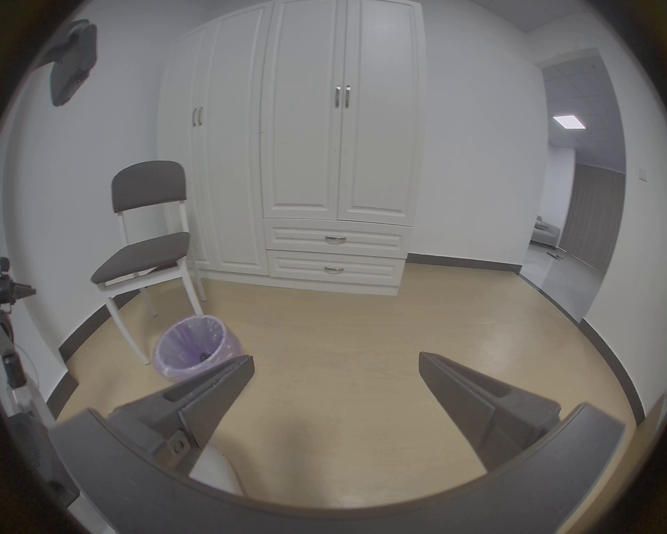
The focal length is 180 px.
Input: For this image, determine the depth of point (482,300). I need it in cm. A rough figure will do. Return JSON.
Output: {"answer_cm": 106}
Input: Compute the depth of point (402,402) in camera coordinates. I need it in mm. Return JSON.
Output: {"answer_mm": 509}
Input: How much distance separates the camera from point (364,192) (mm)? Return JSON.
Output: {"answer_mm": 828}
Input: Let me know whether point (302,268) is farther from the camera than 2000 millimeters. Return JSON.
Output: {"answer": false}
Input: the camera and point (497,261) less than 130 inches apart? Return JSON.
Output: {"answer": true}
